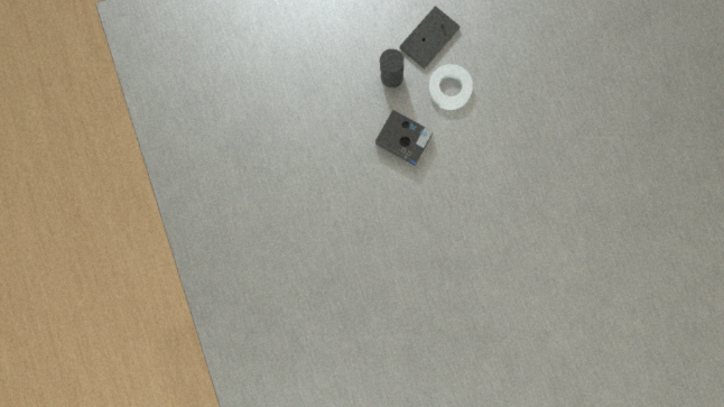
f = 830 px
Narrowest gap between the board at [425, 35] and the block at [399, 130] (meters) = 0.079
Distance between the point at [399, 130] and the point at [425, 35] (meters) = 0.147
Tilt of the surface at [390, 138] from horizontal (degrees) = 0
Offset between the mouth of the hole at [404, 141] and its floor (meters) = 0.021
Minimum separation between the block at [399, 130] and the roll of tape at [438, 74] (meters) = 0.041
